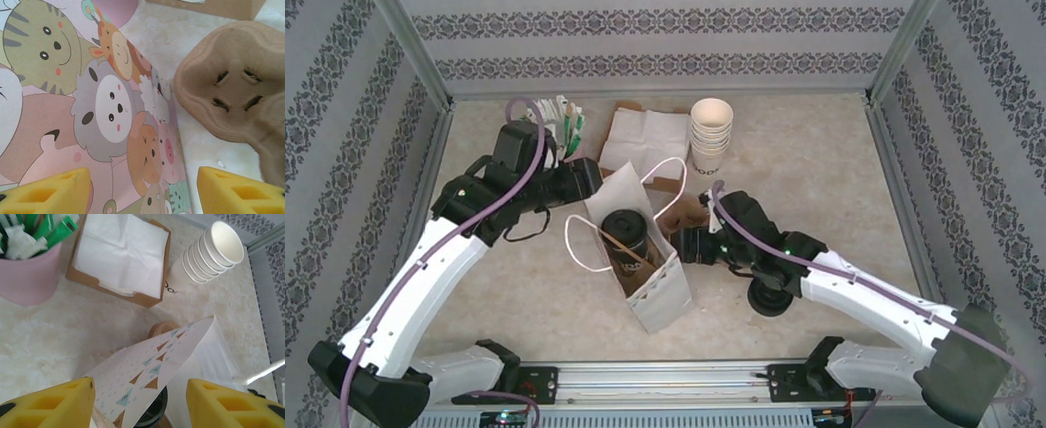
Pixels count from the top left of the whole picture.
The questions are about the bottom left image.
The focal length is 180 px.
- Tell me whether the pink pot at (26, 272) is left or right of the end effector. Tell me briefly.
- From the hand's current position, the pink pot at (26, 272) is to the left.
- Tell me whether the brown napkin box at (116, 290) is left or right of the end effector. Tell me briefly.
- From the hand's current position, the brown napkin box at (116, 290) is to the left.
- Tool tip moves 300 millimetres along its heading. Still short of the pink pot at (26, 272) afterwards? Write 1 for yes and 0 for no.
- 0
